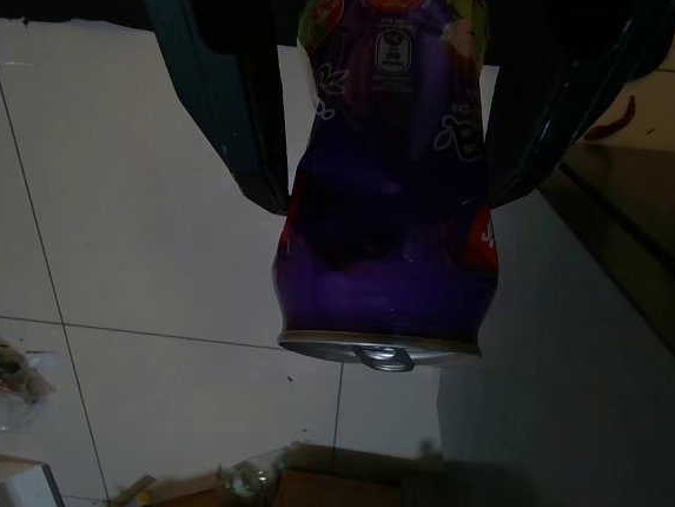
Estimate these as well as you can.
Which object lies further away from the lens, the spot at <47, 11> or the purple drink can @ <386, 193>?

spot at <47, 11>

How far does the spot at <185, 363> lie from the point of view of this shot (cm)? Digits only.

83

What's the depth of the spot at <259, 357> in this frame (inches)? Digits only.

32

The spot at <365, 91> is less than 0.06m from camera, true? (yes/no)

no

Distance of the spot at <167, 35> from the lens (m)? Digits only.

0.06

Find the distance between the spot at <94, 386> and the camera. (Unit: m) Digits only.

0.86

